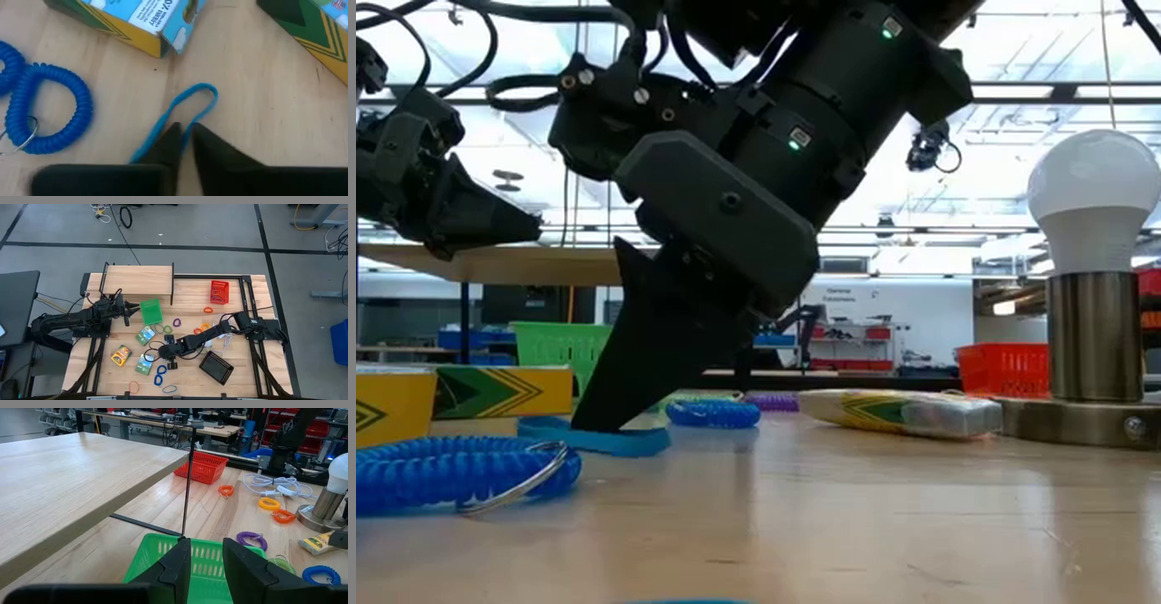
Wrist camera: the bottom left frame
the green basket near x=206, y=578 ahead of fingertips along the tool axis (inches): 5.0
